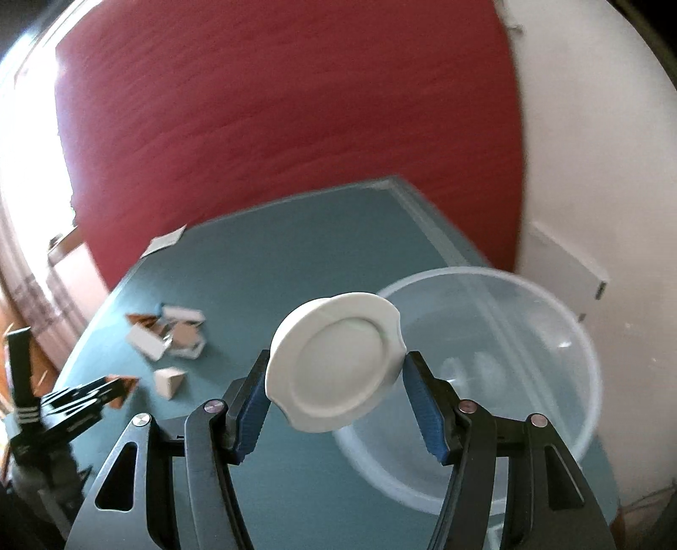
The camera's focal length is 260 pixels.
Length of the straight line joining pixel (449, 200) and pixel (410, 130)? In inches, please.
The segment joining pixel (449, 200) and pixel (410, 130) has a length of 9 inches.

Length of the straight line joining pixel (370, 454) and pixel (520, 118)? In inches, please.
The segment joining pixel (370, 454) and pixel (520, 118) has a length of 36 inches.

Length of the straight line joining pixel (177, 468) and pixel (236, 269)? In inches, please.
The segment joining pixel (177, 468) and pixel (236, 269) has a length of 12 inches.

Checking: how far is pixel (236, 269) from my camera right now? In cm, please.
From the lens, pixel (236, 269) is about 40 centimeters away.

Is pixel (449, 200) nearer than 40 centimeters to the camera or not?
no

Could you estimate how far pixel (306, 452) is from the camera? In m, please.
From where the picture was taken, pixel (306, 452) is about 0.16 meters away.

